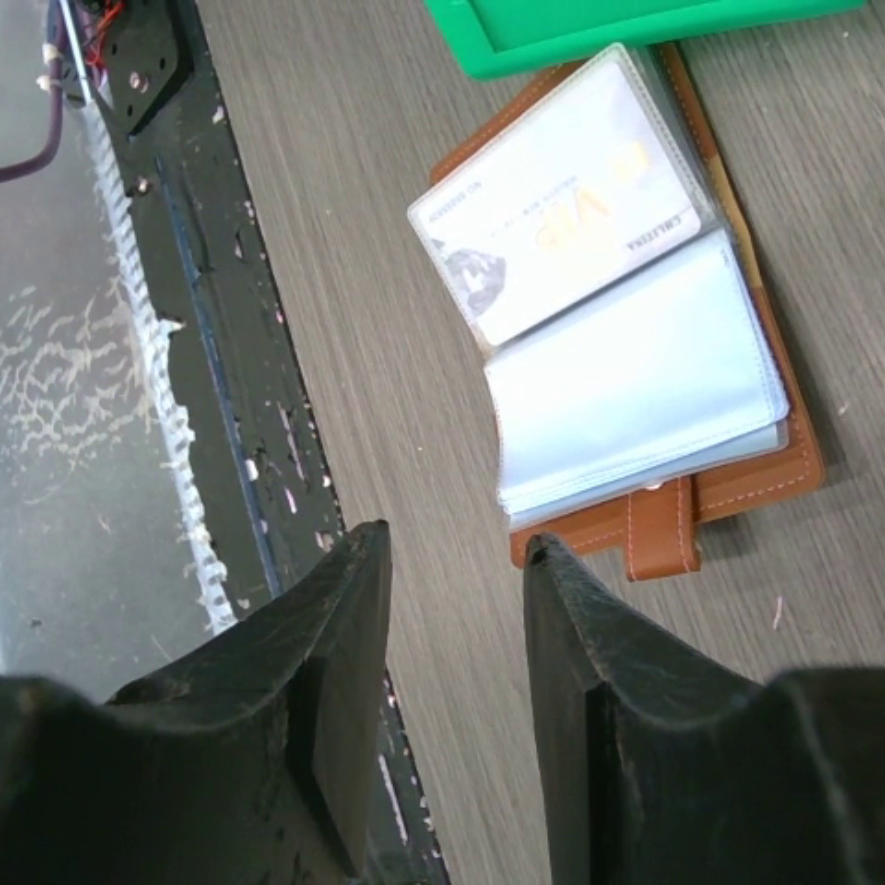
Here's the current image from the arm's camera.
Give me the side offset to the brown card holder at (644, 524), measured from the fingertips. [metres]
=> 0.054 m right
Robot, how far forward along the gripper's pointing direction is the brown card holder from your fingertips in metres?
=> 0.050 m
